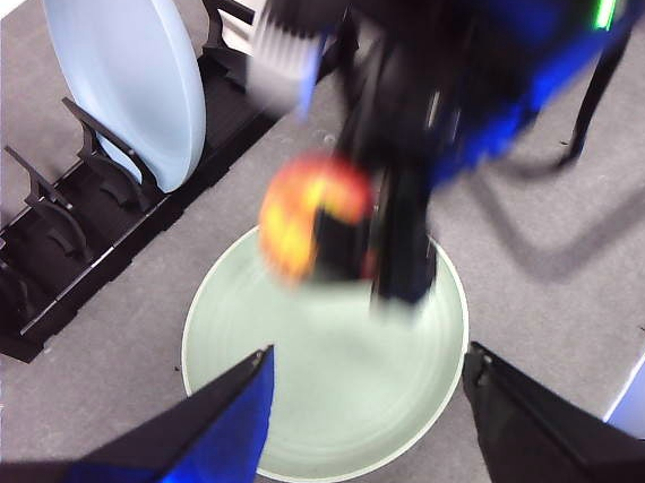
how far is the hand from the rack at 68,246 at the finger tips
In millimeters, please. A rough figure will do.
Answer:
Approx. 397 millimeters.
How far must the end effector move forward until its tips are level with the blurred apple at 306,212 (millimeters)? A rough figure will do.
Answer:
Approx. 93 millimeters.
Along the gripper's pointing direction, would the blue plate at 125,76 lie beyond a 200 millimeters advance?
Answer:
Yes.
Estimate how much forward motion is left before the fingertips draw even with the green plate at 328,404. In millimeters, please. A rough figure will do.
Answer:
Approx. 175 millimeters.
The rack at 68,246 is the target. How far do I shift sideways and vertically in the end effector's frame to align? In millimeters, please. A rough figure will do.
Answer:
254 millimeters to the left; 72 millimeters down.
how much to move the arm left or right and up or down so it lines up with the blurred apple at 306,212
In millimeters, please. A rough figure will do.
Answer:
27 millimeters to the left; 14 millimeters up.
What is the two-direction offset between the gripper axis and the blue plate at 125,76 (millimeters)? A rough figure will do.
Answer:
200 millimeters to the left; 63 millimeters up.
